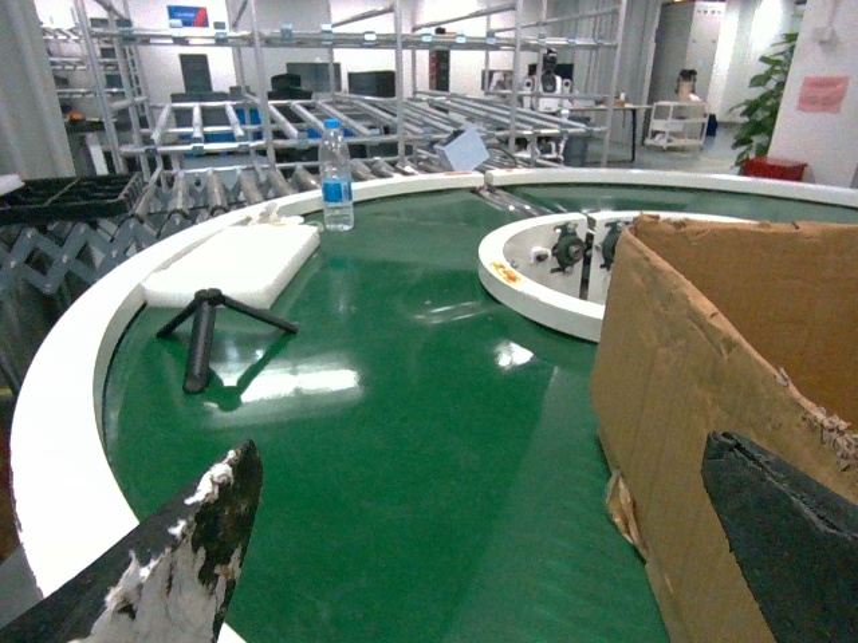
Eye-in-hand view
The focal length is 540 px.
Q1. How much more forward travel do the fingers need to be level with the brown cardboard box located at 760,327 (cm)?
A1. 31.9 cm

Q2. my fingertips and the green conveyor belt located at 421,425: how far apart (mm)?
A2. 435 mm

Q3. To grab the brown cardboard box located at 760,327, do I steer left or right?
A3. right

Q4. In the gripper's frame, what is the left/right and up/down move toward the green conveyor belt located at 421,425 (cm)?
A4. 2.8 cm left, then 27.6 cm down

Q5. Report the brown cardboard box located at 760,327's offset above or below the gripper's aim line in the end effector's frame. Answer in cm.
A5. 15.7 cm down

